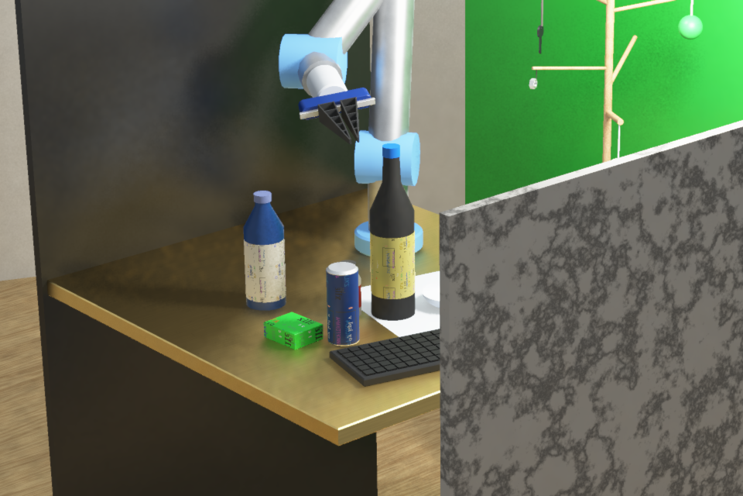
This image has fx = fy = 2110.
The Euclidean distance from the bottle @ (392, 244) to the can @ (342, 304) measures 0.5ft.
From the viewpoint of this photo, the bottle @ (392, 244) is 11.7ft away.
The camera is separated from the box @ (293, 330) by 11.5ft.
